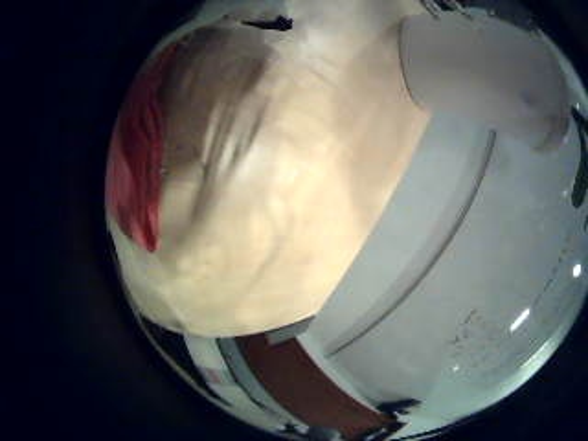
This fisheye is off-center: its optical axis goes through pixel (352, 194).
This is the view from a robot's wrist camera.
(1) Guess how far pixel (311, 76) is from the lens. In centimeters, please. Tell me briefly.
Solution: Roughly 8.2cm from the viewpoint.
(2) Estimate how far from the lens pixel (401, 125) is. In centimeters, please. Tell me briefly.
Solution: 18.1cm, roughly.
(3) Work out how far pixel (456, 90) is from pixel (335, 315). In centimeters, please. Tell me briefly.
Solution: Straight line: 126.5cm.
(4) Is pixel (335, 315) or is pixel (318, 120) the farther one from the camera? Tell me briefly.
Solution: Pixel (335, 315), I'd say.
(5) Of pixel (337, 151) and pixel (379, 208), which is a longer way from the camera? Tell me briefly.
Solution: Pixel (379, 208) is deeper.
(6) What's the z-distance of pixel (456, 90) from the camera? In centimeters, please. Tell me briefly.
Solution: 10.4cm or so.
